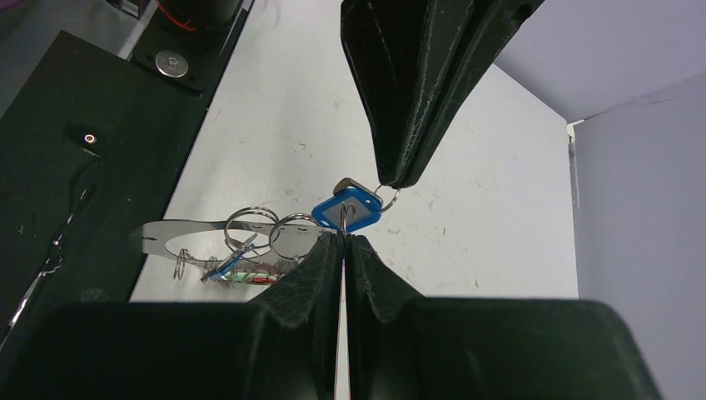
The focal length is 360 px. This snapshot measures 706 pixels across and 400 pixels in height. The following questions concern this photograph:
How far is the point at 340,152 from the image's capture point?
1.489 feet

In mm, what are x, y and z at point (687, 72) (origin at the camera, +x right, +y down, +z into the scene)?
(629, -238, 667)

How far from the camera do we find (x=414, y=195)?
50.5 cm

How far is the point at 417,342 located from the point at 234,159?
367mm

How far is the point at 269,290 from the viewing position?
0.090m

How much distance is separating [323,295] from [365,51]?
11.2 centimetres

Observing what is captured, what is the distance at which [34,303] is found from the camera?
0.262 m

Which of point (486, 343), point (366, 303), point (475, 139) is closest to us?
point (486, 343)

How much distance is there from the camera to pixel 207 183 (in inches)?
13.93

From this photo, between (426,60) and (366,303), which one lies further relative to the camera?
(426,60)

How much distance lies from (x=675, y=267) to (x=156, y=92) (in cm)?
80.4

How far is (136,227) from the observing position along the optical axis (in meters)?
0.310

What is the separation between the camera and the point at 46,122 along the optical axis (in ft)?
0.959

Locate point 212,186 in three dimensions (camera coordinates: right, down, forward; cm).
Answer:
(-13.6, -1.3, 35.6)

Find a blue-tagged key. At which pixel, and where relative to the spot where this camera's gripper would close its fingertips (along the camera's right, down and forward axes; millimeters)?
(358,206), offset (6, -15, 3)

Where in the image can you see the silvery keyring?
(166,232)

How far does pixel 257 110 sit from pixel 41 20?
19.7 centimetres

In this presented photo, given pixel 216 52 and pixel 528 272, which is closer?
pixel 216 52

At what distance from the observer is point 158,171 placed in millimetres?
332
